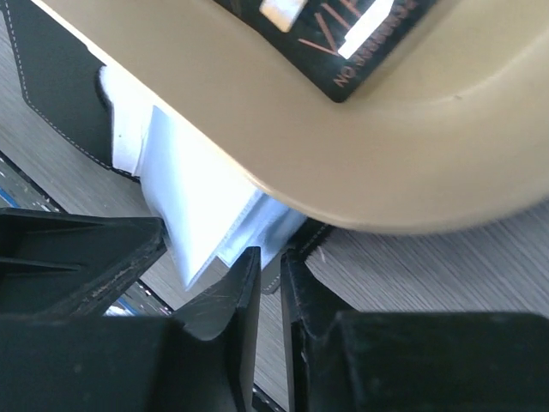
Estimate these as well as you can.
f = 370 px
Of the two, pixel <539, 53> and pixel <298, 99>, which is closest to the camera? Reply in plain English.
Pixel <539, 53> is closest.
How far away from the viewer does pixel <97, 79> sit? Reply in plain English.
The depth is 5.8 inches.
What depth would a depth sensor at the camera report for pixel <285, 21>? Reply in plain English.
Its depth is about 3.5 inches.
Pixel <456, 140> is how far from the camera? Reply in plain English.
The camera is 3.0 inches from pixel <456, 140>.
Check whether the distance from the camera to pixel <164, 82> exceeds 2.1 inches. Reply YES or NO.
YES.
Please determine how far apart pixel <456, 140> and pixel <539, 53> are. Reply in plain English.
~0.8 inches
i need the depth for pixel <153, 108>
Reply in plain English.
5.6 inches from the camera.
